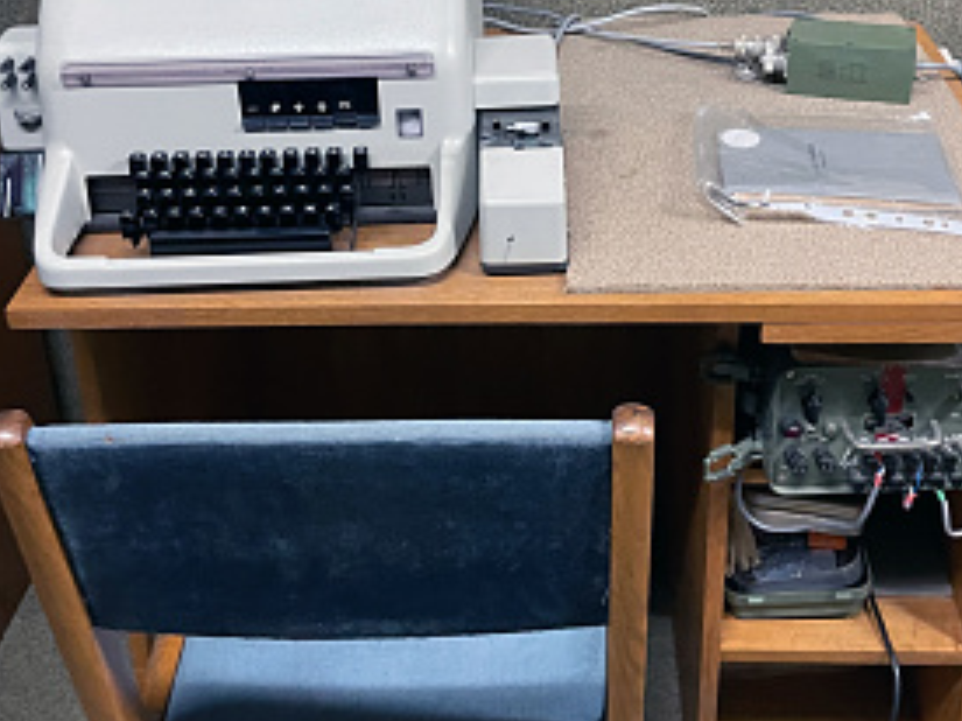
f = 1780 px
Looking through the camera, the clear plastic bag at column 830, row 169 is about 1.90 m away.
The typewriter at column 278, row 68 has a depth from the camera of 1.78 m.
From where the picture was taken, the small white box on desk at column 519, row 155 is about 1.80 m away.
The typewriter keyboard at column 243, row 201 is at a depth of 1.80 m.
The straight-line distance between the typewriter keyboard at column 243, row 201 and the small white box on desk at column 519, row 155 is 0.28 m.
